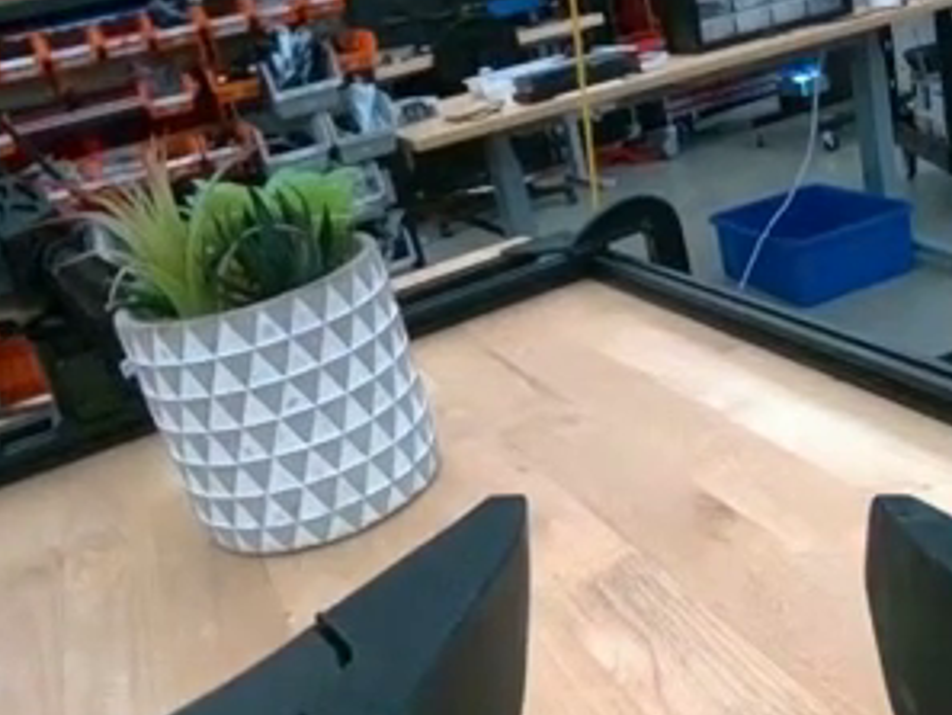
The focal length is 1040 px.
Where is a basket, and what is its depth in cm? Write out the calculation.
Position in the image: (835, 251)
Edge pixels: (726, 269), (908, 217)
Size in pixels = sqrt((908 - 726)^2 + (269 - 217)^2) = 189 px
Real size: about 51.5 cm
Distance = focal length * real size / size in pixels = 1040 * 51.5 / 189 = 283.4 cm
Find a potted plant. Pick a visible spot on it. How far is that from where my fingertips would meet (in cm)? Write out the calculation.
Where the fingertips would meet: at (695, 532), depth: about 10.9 cm
Potted plant: at (258, 322), depth: about 45.4 cm
Forward = object depth - fingertip depth = 45.4 - 10.9 = 34.5 cm
Right of the fingertips: about -15.8 cm
Down from the fingertips: about -3.3 cm
Straight-line distance = sqrt(forward^2 + right^2 + down^2) = sqrt(34.5^2 + (-15.8)^2 + (-3.3)^2) = 38.1 cm
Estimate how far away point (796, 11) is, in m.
2.588
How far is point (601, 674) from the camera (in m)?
0.367
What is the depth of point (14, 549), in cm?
56.8
